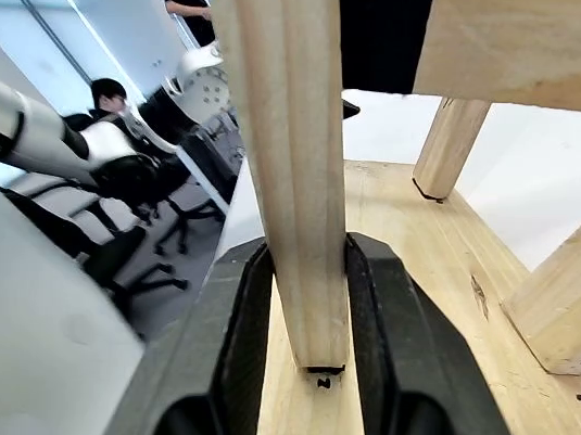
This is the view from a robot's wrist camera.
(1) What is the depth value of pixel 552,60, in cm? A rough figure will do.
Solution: 6
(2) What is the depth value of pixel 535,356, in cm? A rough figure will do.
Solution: 14
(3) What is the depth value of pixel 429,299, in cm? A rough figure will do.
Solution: 6
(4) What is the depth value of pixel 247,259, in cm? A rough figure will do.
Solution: 8
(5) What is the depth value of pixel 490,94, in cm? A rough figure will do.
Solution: 7
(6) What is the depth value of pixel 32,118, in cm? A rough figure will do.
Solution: 33
